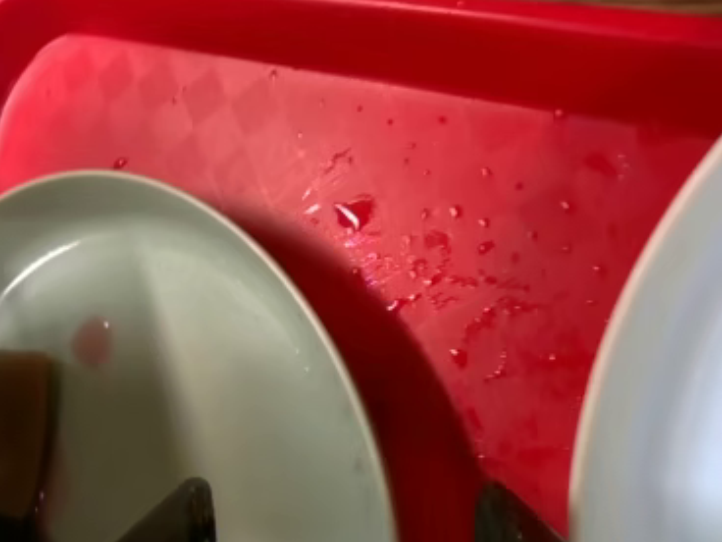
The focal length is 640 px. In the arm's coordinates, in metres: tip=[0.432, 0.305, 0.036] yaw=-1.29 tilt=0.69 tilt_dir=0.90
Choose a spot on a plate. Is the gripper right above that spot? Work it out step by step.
Plate: pixel (99, 273)
Going straight down, the gripper lands at: (428, 465)
Gap right in the image: about -0.092 m
Gap up in the image: about 0.044 m
Image right, in the arm's axes = (cos(yaw), sin(yaw)) = (cos(-1.29), sin(-1.29)) = (0.277, -0.961)
Image up, in the arm's axes = (-sin(yaw), cos(yaw)) = (0.961, 0.277)
Move = gap right * image right + gap up * image up = -0.092 * (0.277, -0.961) + 0.044 * (0.961, 0.277) = (0.017, 0.101) m
Goal = tip + move = (0.432, 0.305) + (0.017, 0.101) = (0.449, 0.406) m
Distance to move = sqrt(0.017^2 + 0.101^2) = 0.102 m
Lined up (within 0.02 m)? 0.102 >= 0.02, so no
